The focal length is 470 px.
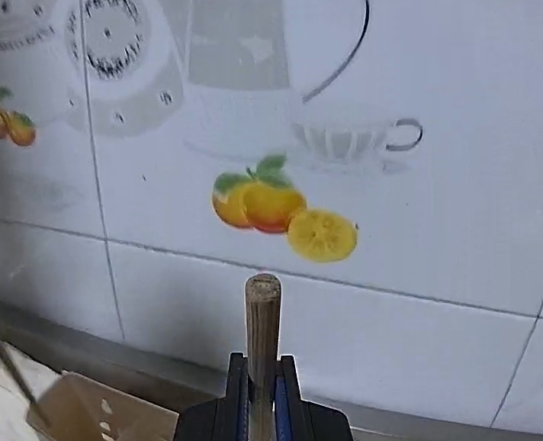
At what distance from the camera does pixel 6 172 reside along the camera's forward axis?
0.373m

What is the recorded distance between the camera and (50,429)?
0.999 feet

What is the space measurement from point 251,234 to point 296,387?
218 mm

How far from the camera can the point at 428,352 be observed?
31.1 centimetres

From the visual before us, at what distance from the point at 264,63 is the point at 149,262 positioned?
0.592 ft

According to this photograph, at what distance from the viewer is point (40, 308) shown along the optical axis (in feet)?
1.432

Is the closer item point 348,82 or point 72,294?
point 348,82

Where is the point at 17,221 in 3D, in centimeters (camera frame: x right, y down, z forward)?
(-23.7, -0.2, 39.4)

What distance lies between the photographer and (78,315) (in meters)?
0.418

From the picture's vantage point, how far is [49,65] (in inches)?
12.33

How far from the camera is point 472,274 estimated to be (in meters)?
0.278

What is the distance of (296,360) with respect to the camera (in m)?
0.352

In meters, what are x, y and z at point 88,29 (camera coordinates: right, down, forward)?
(-0.127, -0.136, 0.292)

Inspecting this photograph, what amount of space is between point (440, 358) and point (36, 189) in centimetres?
35.2

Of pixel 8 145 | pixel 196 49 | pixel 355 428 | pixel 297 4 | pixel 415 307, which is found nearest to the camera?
pixel 297 4

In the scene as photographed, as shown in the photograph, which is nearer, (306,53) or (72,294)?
(306,53)

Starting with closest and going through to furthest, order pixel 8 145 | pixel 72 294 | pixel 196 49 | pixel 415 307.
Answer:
pixel 196 49 < pixel 415 307 < pixel 8 145 < pixel 72 294

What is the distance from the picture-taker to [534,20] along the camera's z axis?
208 millimetres

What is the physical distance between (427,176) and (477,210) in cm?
3.7

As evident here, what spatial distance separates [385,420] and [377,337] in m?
0.075

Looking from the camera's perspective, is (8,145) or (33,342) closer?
(8,145)

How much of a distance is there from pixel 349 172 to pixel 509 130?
0.324 feet

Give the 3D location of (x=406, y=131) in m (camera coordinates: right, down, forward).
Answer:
(0.077, -0.051, 0.258)
